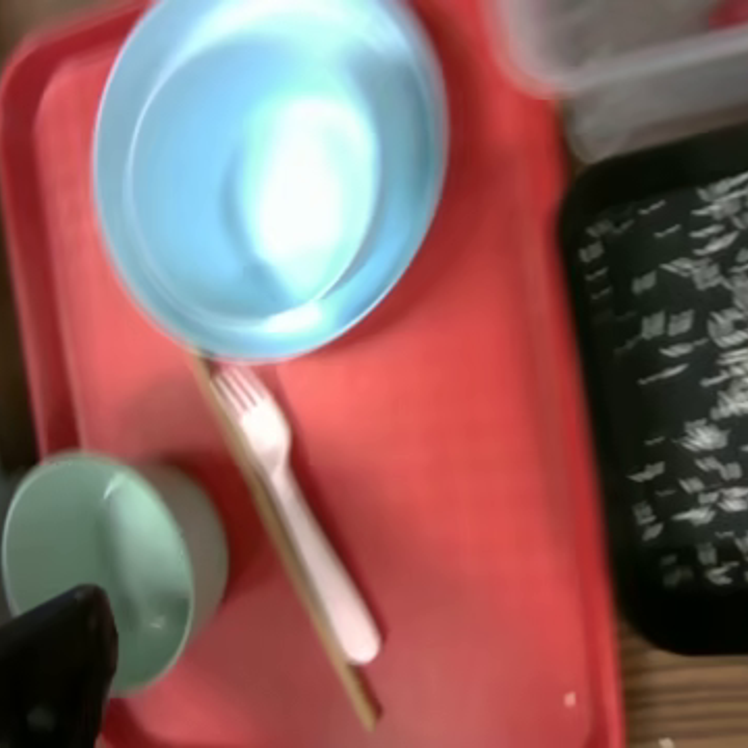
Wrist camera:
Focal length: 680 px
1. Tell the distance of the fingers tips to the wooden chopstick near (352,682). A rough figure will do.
27 centimetres
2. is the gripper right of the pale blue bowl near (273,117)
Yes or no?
yes
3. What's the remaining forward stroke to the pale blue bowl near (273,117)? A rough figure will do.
27 centimetres
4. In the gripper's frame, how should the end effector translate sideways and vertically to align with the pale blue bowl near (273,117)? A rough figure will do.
left 8 centimetres, up 5 centimetres
